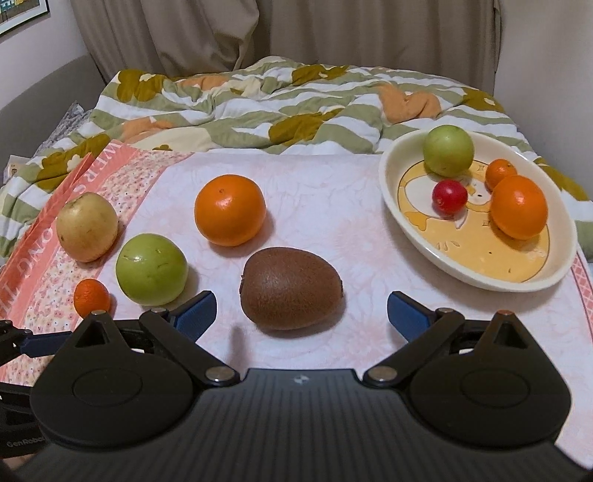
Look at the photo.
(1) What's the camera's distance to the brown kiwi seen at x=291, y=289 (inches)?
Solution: Roughly 5.9 in
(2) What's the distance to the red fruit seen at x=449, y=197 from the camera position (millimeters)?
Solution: Roughly 204 mm
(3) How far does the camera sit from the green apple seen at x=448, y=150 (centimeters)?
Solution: Roughly 22.1 cm
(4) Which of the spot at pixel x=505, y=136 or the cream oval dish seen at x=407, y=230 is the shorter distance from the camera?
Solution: The cream oval dish seen at x=407, y=230
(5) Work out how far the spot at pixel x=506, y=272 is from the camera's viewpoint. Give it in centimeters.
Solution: Roughly 17.1 cm
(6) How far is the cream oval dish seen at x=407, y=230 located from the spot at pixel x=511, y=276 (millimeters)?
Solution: Roughly 100 mm
